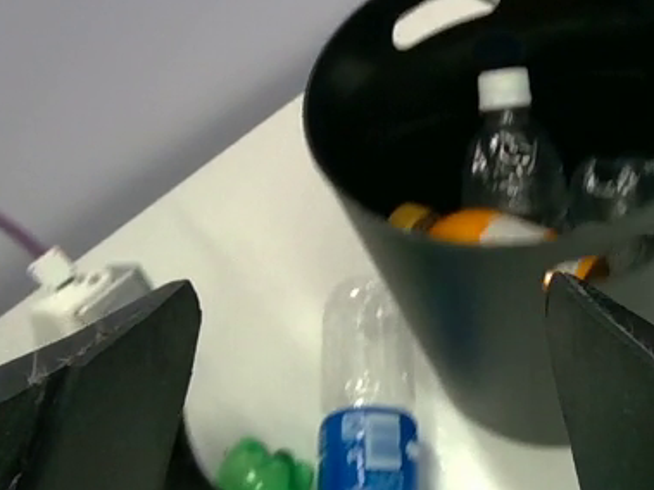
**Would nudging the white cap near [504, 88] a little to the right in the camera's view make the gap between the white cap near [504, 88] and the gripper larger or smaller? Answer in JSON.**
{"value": "larger"}

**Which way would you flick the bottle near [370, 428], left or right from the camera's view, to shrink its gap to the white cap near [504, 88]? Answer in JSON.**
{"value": "right"}

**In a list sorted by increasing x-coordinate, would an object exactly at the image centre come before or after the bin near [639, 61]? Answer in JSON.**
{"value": "before"}

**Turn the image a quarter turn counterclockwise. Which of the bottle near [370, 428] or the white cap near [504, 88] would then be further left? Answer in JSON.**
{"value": "the white cap"}

